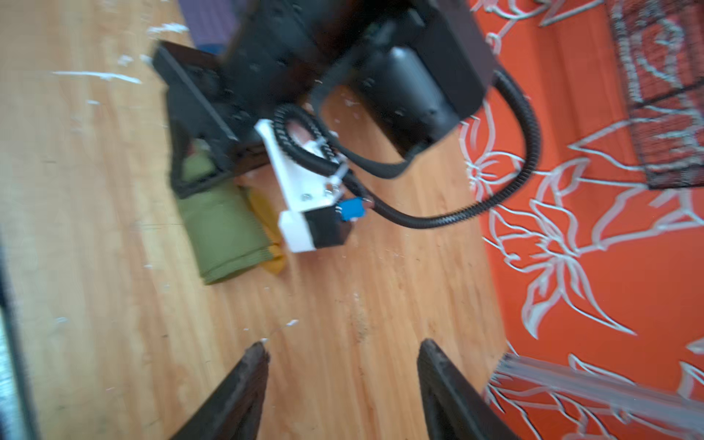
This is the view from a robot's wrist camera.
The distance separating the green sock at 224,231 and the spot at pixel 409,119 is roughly 16.4 cm.
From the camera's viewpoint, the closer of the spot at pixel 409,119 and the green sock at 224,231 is the spot at pixel 409,119.
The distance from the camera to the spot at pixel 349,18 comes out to 12.7 cm.
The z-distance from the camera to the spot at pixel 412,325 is 39.3 cm.
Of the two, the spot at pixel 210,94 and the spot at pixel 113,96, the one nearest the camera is the spot at pixel 210,94.
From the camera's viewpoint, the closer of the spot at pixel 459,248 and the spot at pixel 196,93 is the spot at pixel 196,93.
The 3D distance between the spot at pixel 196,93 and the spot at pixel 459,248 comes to 52.6 cm.
